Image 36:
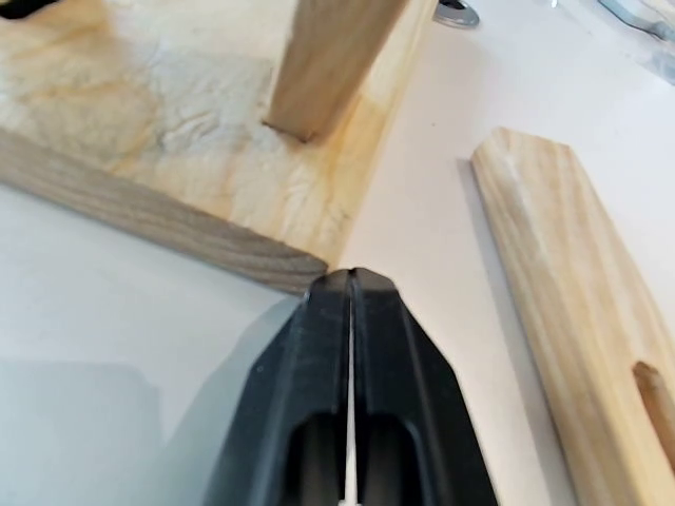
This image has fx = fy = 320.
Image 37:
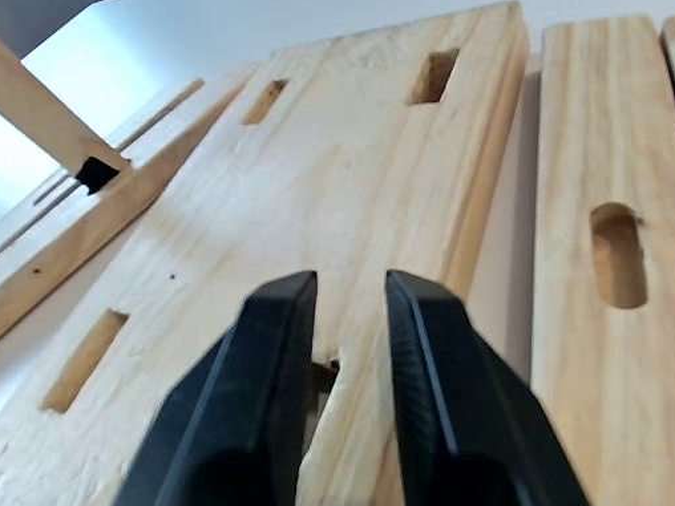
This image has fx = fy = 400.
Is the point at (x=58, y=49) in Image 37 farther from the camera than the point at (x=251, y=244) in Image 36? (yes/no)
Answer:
Yes
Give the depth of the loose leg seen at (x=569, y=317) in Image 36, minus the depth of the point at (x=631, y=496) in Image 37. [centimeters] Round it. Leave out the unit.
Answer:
3
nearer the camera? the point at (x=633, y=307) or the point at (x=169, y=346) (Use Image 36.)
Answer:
point at (x=169, y=346)
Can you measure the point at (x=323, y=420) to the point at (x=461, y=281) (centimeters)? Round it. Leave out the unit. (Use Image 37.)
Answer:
5
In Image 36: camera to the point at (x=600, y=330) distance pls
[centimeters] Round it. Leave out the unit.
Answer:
10
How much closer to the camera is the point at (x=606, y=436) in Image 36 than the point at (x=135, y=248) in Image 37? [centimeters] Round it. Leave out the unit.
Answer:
8
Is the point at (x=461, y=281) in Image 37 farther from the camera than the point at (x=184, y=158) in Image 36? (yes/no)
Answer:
Yes
